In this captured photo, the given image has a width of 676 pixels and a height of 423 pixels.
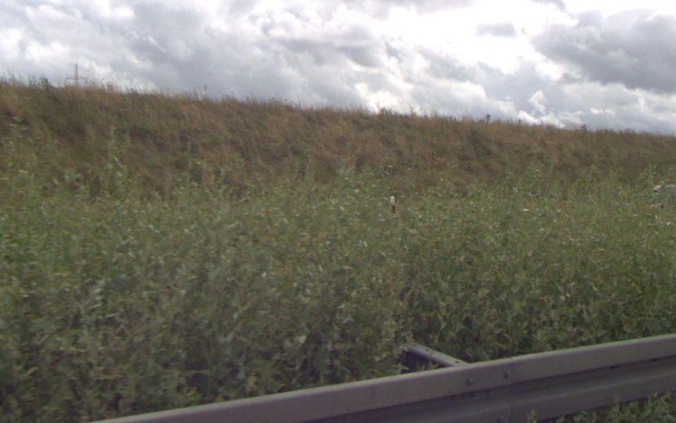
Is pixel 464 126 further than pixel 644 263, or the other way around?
pixel 464 126

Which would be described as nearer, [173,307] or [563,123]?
[173,307]

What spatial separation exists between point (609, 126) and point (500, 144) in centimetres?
1456

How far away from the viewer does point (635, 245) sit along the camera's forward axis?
4.21 meters

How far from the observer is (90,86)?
1068 inches

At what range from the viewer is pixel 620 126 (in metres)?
47.9

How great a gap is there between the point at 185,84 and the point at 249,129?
4.29 metres

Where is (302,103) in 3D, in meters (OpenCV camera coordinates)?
(-1.74, -4.84, 33.48)

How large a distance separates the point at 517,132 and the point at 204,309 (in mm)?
39954

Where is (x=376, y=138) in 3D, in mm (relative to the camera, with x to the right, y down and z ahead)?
(1665, -3172, 32942)

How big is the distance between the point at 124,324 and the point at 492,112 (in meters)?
41.1

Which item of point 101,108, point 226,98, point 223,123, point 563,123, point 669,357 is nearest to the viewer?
point 669,357

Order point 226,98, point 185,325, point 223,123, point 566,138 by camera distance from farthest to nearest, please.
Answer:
point 566,138 > point 226,98 > point 223,123 > point 185,325

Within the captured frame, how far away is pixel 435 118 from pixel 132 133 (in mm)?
18015

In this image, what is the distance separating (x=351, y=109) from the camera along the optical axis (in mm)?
34592

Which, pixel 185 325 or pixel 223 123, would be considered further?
pixel 223 123

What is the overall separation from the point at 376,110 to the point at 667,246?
32418mm

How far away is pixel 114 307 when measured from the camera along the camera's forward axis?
2.52 metres

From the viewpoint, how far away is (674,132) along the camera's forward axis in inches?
2137

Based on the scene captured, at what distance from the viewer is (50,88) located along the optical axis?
25.6 meters

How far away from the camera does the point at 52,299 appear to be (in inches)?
106

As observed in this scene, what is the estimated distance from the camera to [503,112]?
42186 millimetres

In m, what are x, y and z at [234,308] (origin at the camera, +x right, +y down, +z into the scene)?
(-0.38, 0.33, 2.57)
